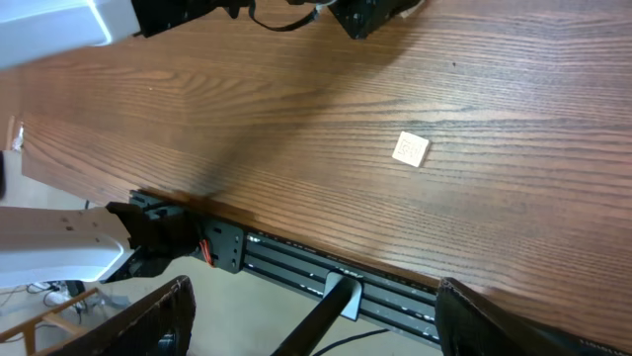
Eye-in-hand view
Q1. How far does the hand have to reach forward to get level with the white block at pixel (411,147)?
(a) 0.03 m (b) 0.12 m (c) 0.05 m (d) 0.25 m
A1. d

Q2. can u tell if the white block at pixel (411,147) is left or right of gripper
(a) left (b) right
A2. b

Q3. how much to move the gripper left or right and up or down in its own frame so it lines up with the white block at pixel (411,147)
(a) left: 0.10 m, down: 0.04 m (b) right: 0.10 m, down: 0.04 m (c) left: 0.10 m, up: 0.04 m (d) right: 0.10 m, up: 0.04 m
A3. b

